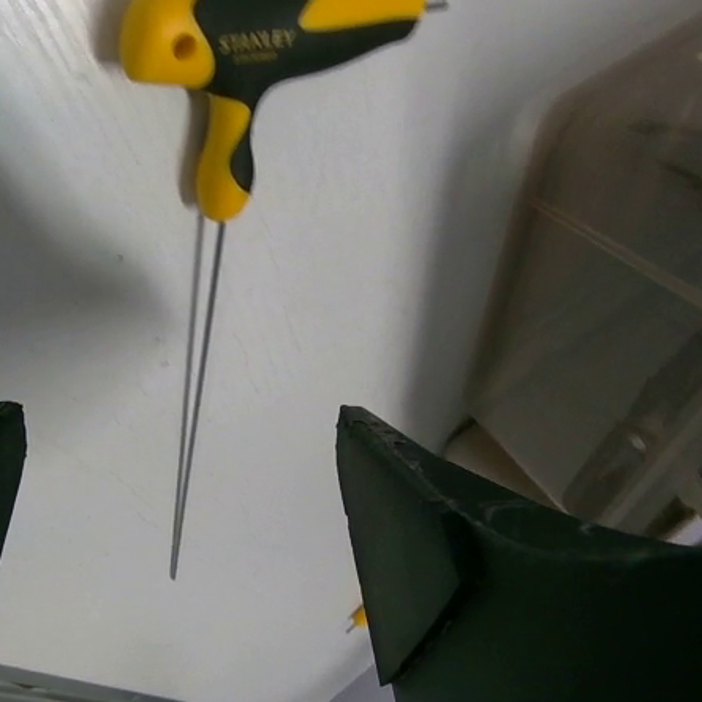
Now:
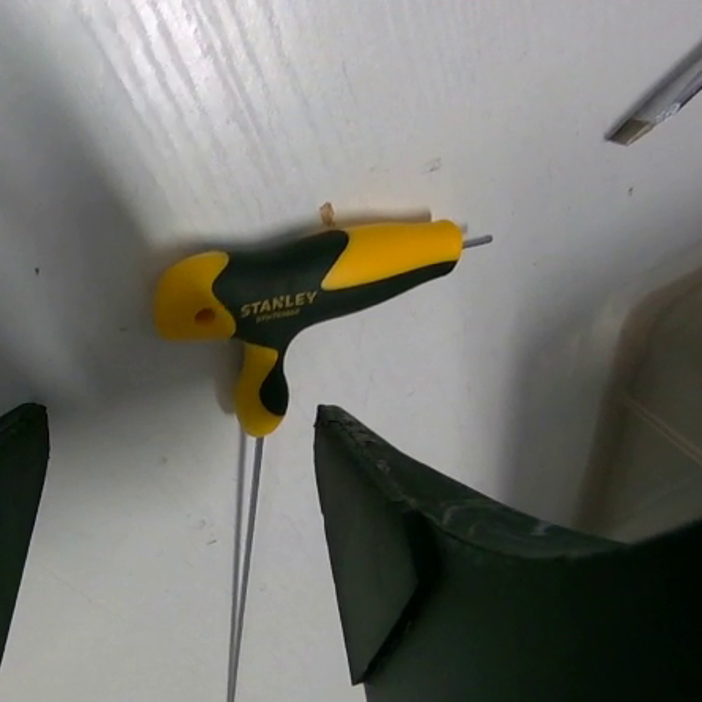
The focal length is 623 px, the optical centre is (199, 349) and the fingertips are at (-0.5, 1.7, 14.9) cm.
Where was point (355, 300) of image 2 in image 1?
[326, 55]
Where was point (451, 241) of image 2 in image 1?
out of view
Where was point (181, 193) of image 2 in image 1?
out of view
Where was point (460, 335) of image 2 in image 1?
[405, 128]
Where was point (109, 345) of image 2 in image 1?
[66, 99]
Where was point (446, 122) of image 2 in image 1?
out of view
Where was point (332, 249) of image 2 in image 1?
out of view
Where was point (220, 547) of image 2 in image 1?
[172, 371]
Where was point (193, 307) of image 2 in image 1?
[173, 33]
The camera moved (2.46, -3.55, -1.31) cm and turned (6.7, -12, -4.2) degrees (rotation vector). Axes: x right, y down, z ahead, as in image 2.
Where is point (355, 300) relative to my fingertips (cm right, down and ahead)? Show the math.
Same point in image 1: (326, 55)
Lens distortion: small
Corrected for the turn = (326, 55) rotated by (-6.7, 12, 4.2) degrees = (480, 138)
Disparity in y = 138 − 300 = -162 px
Pixels from centre = 138 − 349 = -211 px
Depth = (focal length × move down − pixels from centre × move ahead) / disparity = (623 × (-3.55) − (-211) × (-1.31)) / (-162) = (-2211.65 − 276.41) / (-162) = -2488.06 / (-162) = 15.4 cm
Right of the camera = (x − centre x) × depth / focal length = (355 − 199) × 15.4 / 623 = 3.9 cm
Down from the camera = (y − centre y) × depth / focal length = (300 − 349) × 15.4 / 623 = -1.2 cm
Offset = (right, down, depth) − fingertips = (3.9, -1.2, 15.4) − (-0.5, 1.7, 14.9) = (4.4, -2.9, 0.5) cm
Would the fingertips close on that exact spot? no
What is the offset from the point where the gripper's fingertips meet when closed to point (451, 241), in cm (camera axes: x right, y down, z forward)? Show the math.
Same point in image 1: out of view, so can't triangulate
Estimated depth ≈ 15.2 cm
Right of the camera = (x − centre x) × depth / focal length = (451 − 199) × 15.2 / 623 = 6.1 cm
Down from the camera = (y − centre y) × depth / focal length = (241 − 349) × 15.2 / 623 = -2.6 cm
Offset = (right, down, depth) − fingertips = (6.1, -2.6, 15.2) − (-0.5, 1.7, 14.9) = (6.6, -4.3, 0.3) cm
Would the fingertips close on that exact spot? no
